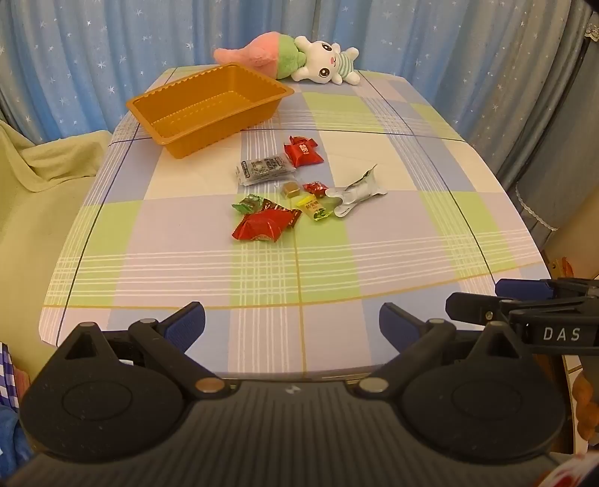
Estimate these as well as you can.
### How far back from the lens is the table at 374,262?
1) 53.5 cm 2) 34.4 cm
2

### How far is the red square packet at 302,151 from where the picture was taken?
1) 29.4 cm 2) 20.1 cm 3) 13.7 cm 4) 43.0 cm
4

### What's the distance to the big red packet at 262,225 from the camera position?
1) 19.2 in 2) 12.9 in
2

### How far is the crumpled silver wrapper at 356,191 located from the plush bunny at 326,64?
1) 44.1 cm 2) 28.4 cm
1

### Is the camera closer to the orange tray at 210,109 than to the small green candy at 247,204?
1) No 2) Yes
1

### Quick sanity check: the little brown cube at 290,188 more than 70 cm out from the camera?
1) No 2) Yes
1

